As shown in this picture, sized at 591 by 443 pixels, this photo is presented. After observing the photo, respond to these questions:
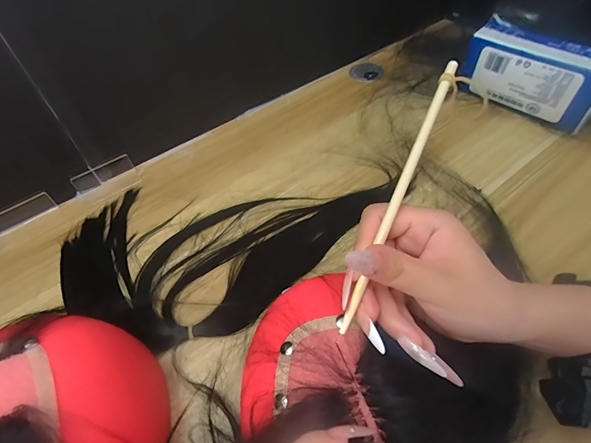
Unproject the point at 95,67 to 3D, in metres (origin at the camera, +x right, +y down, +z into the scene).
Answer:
(-0.340, -0.262, 0.580)

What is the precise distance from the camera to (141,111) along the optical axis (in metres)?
0.63

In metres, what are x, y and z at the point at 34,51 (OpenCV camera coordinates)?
(-0.416, -0.272, 0.540)

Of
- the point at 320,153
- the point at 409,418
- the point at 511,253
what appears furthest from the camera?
the point at 320,153

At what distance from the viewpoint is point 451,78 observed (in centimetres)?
22.0

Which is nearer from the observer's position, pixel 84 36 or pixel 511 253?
pixel 511 253

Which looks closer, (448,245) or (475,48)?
(448,245)

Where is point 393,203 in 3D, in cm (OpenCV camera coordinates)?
(5.6, -1.1, 20.6)

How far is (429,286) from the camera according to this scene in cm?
19.4

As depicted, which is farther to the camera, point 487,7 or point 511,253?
point 487,7

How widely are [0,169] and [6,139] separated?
0.166 feet

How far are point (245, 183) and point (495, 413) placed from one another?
14.53 inches

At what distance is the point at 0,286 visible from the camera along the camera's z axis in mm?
388

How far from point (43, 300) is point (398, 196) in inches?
15.52

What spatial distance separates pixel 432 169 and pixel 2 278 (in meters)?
0.55

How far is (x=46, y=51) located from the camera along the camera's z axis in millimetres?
546

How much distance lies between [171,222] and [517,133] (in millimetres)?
504

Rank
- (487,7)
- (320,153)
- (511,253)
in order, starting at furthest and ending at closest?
(487,7) > (320,153) > (511,253)

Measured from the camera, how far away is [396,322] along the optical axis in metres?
0.20

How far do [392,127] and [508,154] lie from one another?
0.566ft

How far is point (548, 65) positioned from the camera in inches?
18.76

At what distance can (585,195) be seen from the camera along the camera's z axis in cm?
50.8

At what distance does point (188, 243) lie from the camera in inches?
16.73
